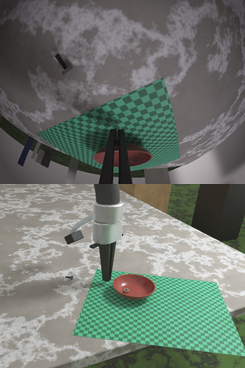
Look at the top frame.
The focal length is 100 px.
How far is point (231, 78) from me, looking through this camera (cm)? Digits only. 9.2
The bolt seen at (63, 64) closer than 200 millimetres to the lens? yes
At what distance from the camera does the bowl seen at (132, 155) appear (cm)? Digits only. 19.2
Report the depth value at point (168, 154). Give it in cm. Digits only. 22.5
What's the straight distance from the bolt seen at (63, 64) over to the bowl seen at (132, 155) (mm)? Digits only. 215
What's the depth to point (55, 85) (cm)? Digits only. 9.8
